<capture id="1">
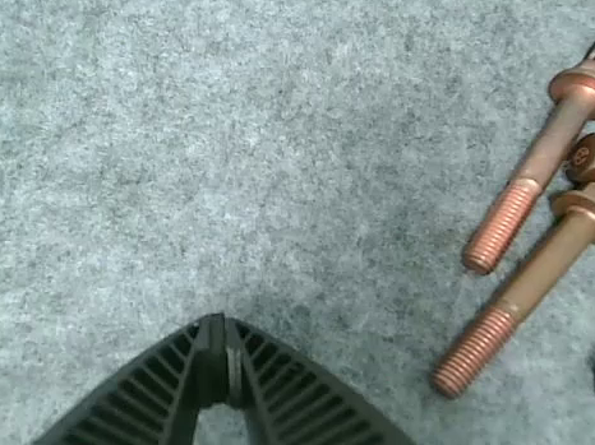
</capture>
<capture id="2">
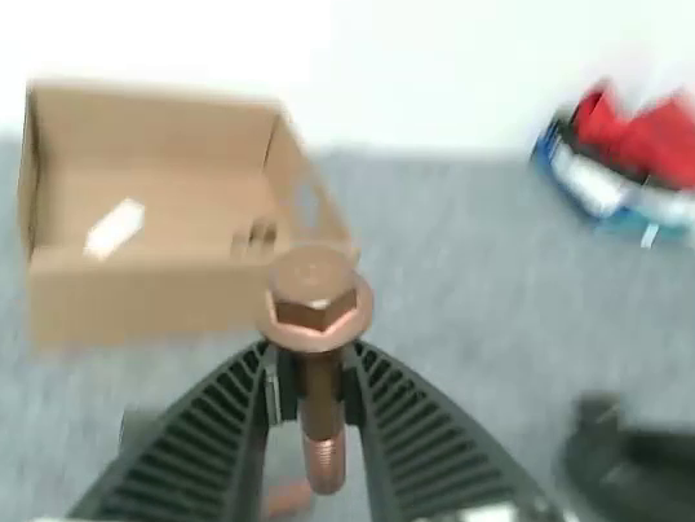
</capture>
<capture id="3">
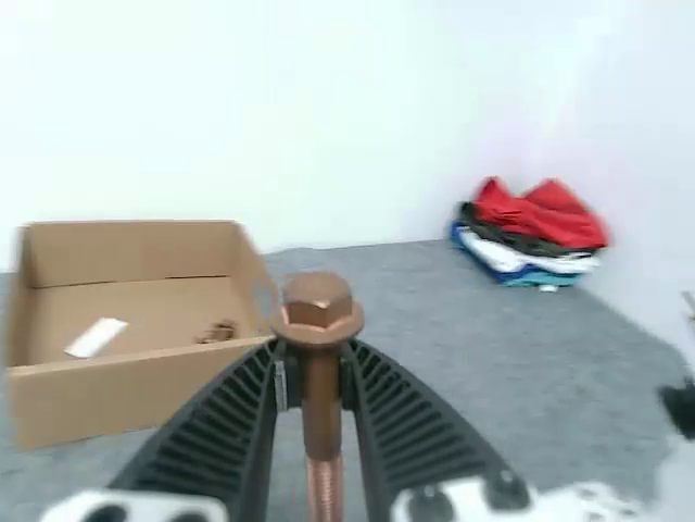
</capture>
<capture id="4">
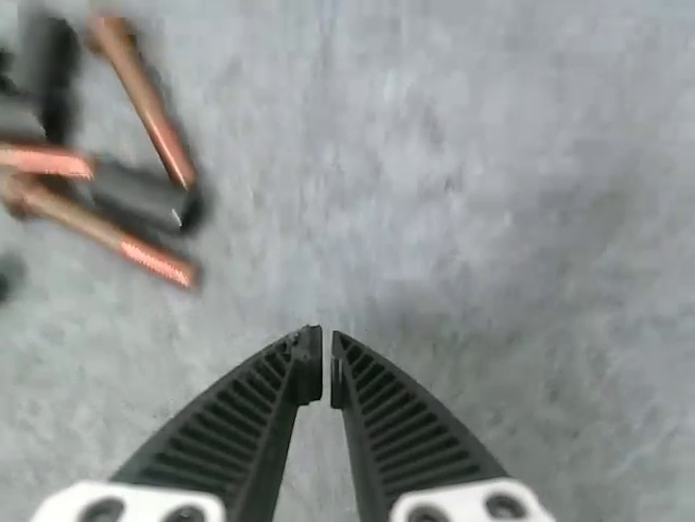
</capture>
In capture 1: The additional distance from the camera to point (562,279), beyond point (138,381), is 73 mm.
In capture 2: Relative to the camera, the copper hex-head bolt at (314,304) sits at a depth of 93 mm.
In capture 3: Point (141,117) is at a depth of 461 mm.
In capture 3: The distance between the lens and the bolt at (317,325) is 116 mm.
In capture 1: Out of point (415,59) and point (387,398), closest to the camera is point (387,398).
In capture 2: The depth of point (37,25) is 430 mm.
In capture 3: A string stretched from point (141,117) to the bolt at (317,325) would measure 419 mm.
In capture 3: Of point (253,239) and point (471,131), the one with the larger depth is point (471,131).
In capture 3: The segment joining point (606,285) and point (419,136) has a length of 361 mm.
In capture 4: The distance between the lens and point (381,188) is 183 mm.
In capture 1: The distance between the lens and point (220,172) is 166 mm.
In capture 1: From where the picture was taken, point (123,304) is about 151 mm away.
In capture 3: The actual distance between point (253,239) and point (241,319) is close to 147 mm.
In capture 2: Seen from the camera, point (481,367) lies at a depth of 434 mm.
